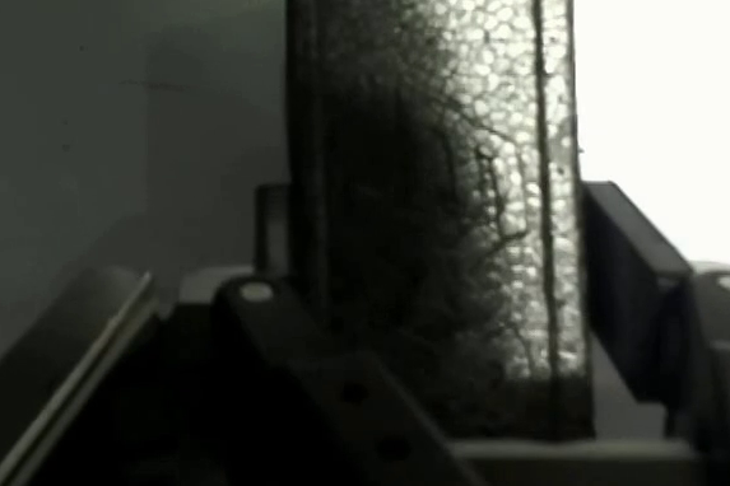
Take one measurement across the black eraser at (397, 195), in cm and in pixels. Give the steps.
Actual size ~ 4.5 cm
Edge pixels: (290, 200), (580, 187)
Apparent size = sqrt((580 - 290)**2 + (200 - 187)**2) = 290 px
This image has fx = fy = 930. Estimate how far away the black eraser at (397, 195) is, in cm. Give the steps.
Distance = focal length * actual size / apparent size = 930 * 4.5 / 290 = 14.4 cm
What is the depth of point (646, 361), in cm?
13.0
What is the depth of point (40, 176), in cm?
22.3
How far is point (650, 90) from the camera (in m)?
0.190
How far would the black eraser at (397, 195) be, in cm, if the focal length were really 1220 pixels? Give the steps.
Distance = focal length * actual size / apparent size = 1220 * 4.5 / 290 = 18.9 cm
